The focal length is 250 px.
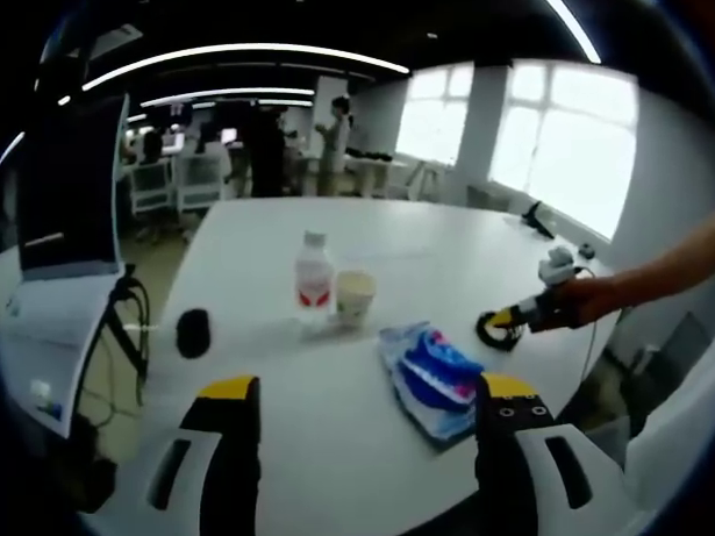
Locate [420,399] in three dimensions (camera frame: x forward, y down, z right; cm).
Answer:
(30.3, 18.4, 8.6)

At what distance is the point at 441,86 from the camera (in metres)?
3.102

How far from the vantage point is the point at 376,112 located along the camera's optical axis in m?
5.049

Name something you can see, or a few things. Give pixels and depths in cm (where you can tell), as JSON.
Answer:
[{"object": "paper cup", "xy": [355, 298], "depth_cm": 38.7}, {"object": "white table", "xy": [337, 458], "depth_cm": 22.6}, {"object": "cable", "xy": [495, 331]}, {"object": "monitor", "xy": [70, 191]}, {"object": "water bottle", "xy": [314, 276]}, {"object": "blue packet", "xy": [436, 377], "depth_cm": 32.0}]

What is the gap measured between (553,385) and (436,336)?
273 mm

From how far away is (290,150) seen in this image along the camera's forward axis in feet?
9.089

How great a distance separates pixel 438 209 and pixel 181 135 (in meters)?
3.235

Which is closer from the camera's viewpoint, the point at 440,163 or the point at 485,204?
the point at 485,204

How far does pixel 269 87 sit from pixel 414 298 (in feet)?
20.738

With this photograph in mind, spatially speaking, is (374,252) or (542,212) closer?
(374,252)

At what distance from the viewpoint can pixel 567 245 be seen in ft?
4.203

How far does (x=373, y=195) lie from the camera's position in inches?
142.66

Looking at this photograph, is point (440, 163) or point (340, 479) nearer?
point (340, 479)

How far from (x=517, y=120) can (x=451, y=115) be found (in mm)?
1249

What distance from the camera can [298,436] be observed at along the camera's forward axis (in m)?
0.244

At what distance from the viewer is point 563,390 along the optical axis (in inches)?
12.11

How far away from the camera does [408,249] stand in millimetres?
752

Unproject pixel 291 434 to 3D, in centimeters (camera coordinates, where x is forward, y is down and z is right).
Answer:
(24.5, 20.2, -8.4)
